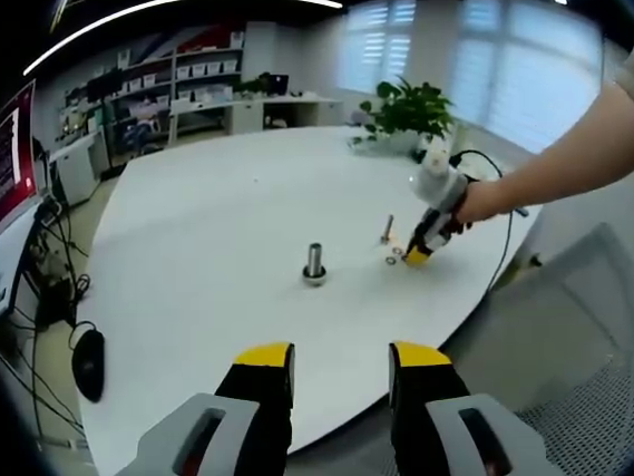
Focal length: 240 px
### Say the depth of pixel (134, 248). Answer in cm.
38.4 centimeters.

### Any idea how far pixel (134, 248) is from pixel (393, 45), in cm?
365.2 centimeters.

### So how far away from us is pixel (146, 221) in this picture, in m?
0.458 meters.

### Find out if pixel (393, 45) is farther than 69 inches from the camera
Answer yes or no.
Yes.

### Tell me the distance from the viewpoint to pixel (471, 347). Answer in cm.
26.8 centimeters.

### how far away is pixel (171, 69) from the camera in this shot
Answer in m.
3.240 meters.

